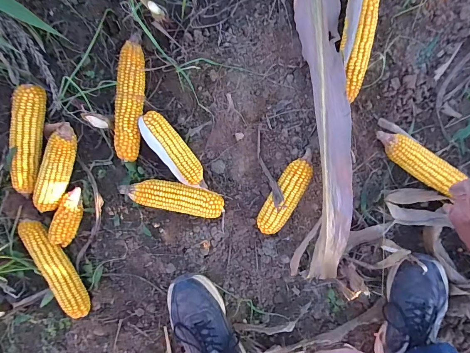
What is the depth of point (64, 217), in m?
0.559
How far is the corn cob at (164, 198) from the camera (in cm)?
56.0
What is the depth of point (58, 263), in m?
0.566
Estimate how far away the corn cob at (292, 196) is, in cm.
55.5
